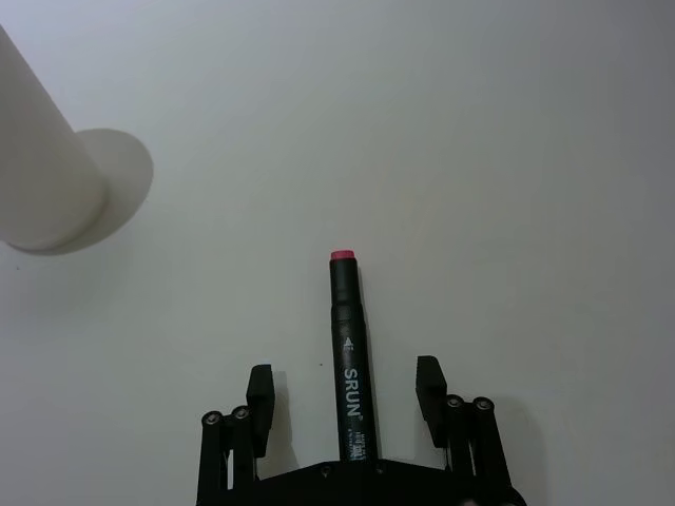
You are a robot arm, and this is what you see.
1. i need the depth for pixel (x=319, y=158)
about 10.0 inches
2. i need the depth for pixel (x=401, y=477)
about 4.3 inches
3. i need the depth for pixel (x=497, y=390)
about 7.3 inches
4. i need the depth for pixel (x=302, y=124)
about 10.5 inches
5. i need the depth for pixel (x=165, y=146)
about 10.6 inches
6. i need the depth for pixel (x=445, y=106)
about 10.4 inches
